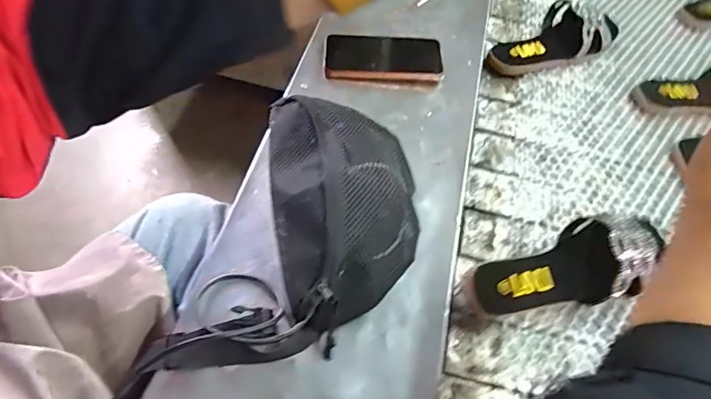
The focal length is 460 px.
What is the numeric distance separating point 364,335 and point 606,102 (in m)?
0.51

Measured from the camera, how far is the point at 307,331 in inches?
16.71

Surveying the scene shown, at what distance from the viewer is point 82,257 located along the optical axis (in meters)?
0.53

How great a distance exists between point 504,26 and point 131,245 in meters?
0.64

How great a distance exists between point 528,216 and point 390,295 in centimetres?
21.8

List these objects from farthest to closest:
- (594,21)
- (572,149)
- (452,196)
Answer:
(594,21), (572,149), (452,196)

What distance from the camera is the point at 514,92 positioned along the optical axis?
0.67m

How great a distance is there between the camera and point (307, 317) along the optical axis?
415mm

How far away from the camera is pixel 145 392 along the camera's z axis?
15.66 inches

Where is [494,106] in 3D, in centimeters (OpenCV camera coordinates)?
(19.7, -13.3, 65.9)

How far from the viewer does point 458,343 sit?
0.47 m

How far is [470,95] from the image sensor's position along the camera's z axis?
622 mm

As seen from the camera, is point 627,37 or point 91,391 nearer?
point 91,391

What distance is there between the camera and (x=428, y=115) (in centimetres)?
60.1

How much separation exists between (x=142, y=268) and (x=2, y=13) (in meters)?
0.29

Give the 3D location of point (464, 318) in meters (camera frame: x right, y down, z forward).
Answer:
(0.114, 0.125, 0.487)

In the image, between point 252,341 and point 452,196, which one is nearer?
point 252,341

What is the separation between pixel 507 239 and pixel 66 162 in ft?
4.35

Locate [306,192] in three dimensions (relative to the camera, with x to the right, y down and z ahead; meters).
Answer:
(-0.047, -0.007, 0.443)

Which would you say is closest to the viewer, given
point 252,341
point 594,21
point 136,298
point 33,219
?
point 252,341

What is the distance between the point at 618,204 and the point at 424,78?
0.29m

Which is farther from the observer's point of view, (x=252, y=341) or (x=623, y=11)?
(x=623, y=11)

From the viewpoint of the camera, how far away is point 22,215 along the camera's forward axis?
4.455ft
